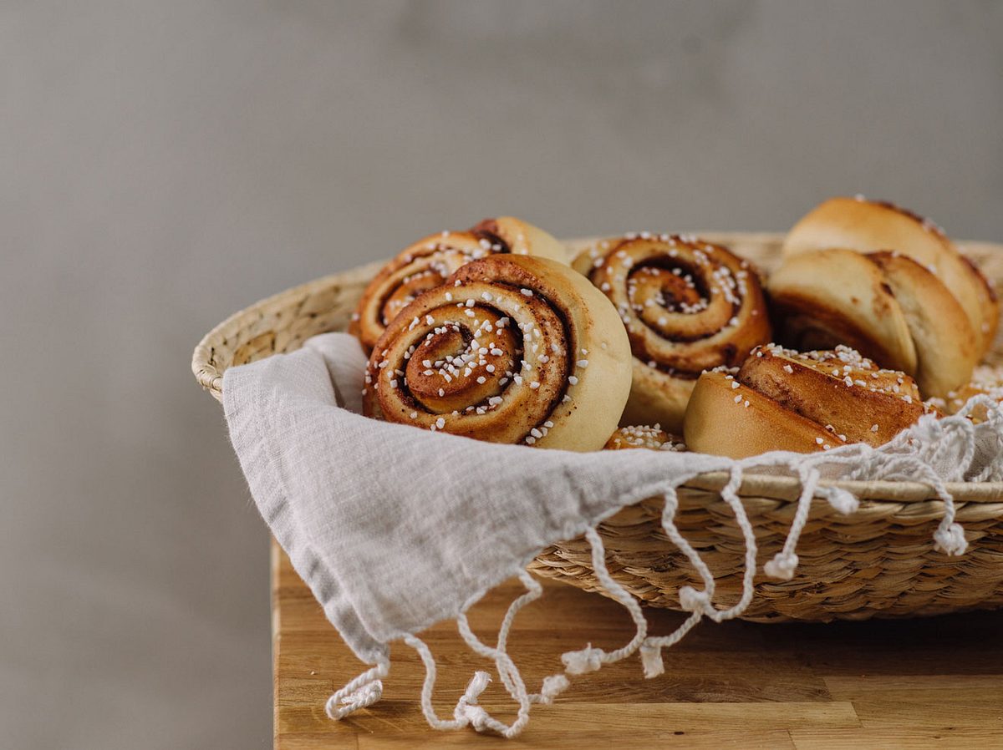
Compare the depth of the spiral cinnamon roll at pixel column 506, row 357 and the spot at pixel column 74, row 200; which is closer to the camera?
the spiral cinnamon roll at pixel column 506, row 357
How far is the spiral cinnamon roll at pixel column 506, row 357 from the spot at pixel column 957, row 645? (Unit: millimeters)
199 mm
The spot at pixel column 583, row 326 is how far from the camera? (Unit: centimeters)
58.1 cm
